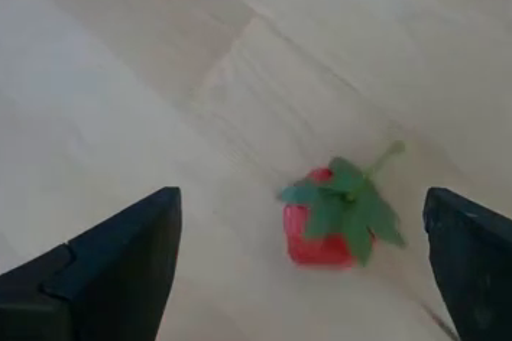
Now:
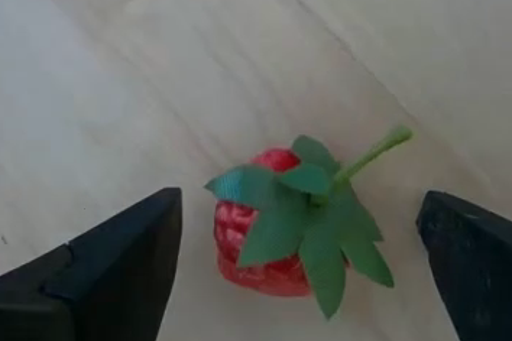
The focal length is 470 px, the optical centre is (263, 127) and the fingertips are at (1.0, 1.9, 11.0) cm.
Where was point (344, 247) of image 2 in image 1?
[370, 224]
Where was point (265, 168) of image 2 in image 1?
[313, 181]
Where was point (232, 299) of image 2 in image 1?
[295, 271]
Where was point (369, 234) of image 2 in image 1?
[386, 211]
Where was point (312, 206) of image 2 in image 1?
[346, 201]
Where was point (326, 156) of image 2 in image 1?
[352, 168]
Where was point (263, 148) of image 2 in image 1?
[308, 165]
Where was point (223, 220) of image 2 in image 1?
[289, 217]
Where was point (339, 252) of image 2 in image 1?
[366, 228]
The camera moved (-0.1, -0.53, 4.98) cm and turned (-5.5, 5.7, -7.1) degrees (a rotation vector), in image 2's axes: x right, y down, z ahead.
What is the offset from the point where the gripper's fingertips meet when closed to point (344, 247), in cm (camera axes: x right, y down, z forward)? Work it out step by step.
Match in image 1: (370, 224)
Lens distortion: small
With the camera's turn undone = (370, 224) rotated by (5.5, -5.7, 7.1) degrees = (311, 186)
Disparity in y = 186 - 247 = -61 px
Pixels from centre = 186 - 127 = 59 px
Depth = (focal length · move down - pixels from centre · move ahead) / disparity = (470 · (-0.53) - 59 · 4.98) / (-61) = (-249.1 - 293.82) / (-61) = -542.92 / (-61) = 8.9 cm
Right of the camera = (x - centre x) · depth / focal length = (344 - 263) · 8.9 / 470 = 1.5 cm
Down from the camera = (y - centre y) · depth / focal length = (247 - 127) · 8.9 / 470 = 2.3 cm
From the fingertips = (right, down, depth) - fingertips = (1.5, 2.3, 8.9) - (1.0, 1.9, 11.0) = (0.5, 0.4, -2.1) cm
Is that point where the fingertips would close? yes
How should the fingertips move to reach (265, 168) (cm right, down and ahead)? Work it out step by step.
Match in image 1: (313, 181)
Lens distortion: small
With the camera's turn undone = (313, 181) rotated by (5.5, -5.7, 7.1) degrees = (262, 138)
Disparity in y = 138 - 168 = -30 px
Pixels from centre = 138 - 127 = 11 px
Depth = (focal length · move down - pixels from centre · move ahead) / disparity = (470 · (-0.53) - 11 · 4.98) / (-30) = (-249.1 - 54.78) / (-30) = -303.88 / (-30) = 10.1 cm
Right of the camera = (x - centre x) · depth / focal length = (265 - 263) · 10.1 / 470 = 0.0 cm
Down from the camera = (y - centre y) · depth / focal length = (168 - 127) · 10.1 / 470 = 0.9 cm
From the fingertips = (right, down, depth) - fingertips = (0.0, 0.9, 10.1) - (1.0, 1.9, 11.0) = (-1.0, -1.0, -0.9) cm
Is that point where the fingertips would close? maybe
